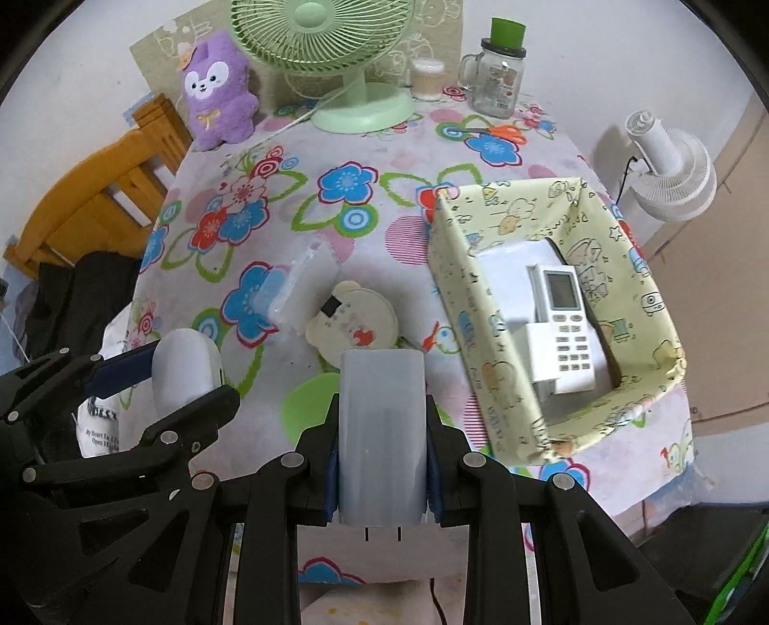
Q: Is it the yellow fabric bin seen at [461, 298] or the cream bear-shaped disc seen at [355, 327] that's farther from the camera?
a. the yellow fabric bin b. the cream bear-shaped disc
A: b. the cream bear-shaped disc
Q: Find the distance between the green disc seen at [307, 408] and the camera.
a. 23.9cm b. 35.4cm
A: a. 23.9cm
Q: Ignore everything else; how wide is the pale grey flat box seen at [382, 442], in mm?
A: 26mm.
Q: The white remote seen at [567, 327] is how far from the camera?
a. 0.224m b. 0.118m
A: a. 0.224m
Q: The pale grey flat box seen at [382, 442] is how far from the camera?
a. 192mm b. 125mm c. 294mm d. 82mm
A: d. 82mm
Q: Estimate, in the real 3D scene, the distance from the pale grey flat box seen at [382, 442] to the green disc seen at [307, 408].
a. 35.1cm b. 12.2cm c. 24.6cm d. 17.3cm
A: d. 17.3cm
